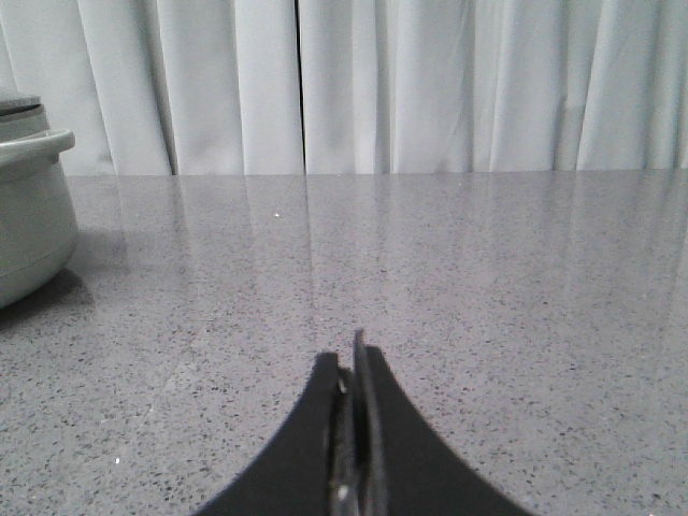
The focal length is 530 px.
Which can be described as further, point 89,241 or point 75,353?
point 89,241

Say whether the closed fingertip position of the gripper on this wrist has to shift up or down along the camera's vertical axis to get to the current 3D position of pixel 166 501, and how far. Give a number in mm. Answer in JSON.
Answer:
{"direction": "down", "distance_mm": 75}

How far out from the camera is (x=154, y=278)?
43.8 centimetres

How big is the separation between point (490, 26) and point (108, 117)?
0.543 meters

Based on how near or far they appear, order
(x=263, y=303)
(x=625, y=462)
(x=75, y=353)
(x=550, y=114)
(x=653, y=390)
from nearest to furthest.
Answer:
(x=625, y=462), (x=653, y=390), (x=75, y=353), (x=263, y=303), (x=550, y=114)

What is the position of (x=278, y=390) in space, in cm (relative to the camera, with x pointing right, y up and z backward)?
(-3.4, -8.0, -29.0)

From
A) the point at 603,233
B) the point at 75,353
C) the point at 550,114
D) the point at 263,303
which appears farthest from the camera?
the point at 550,114

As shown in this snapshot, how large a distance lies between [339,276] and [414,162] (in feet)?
1.263

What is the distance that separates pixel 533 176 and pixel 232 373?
1.843 feet

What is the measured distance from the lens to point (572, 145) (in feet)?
2.475

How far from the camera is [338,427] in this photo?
3.32 inches

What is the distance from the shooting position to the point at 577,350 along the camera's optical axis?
32.0cm

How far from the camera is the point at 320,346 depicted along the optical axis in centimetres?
33.2

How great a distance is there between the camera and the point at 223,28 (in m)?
0.724

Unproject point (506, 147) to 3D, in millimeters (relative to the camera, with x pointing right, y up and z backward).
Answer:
(236, 139, -755)

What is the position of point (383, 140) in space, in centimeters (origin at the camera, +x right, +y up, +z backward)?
(6.2, 15.2, -76.6)

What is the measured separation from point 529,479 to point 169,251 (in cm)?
37.5

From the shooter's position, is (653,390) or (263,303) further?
(263,303)

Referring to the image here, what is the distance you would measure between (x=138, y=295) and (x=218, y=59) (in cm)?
44.3

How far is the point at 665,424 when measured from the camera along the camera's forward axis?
258 mm

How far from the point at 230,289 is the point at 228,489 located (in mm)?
356

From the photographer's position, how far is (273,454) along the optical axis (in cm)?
7.5

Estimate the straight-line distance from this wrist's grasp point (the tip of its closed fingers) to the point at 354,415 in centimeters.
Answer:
2.2

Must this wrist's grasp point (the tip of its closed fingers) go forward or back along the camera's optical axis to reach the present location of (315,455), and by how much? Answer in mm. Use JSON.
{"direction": "back", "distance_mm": 42}

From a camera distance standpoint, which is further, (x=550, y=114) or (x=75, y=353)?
(x=550, y=114)

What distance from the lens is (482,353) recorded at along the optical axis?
1.050 feet

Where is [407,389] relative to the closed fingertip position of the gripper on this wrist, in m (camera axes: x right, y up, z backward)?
(0.034, -0.046, -0.171)
